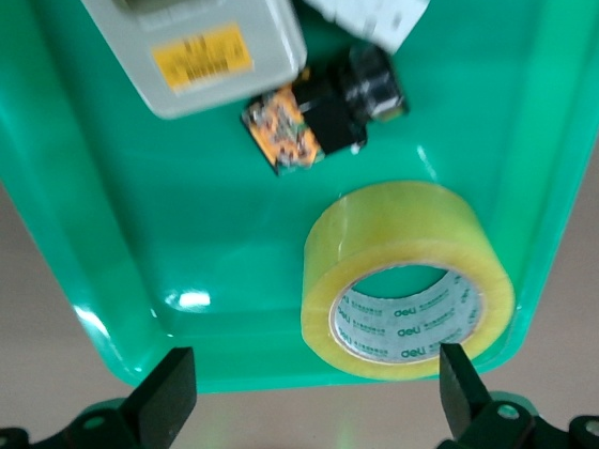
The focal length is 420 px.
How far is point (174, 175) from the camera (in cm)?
21.4
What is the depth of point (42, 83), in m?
0.18
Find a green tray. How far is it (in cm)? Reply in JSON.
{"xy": [139, 211], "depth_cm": 22.6}
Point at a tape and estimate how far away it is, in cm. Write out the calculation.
Pixel: (390, 225)
Opposite edges: (304, 280), (509, 280)
Apparent size = 509 - 304 = 205 px
Physical size ≈ 10.3 cm
Distance from the camera = focal length × physical size / apparent size = 420 × 10.3 / 205 = 21.1 cm
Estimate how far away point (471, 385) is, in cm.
11.9
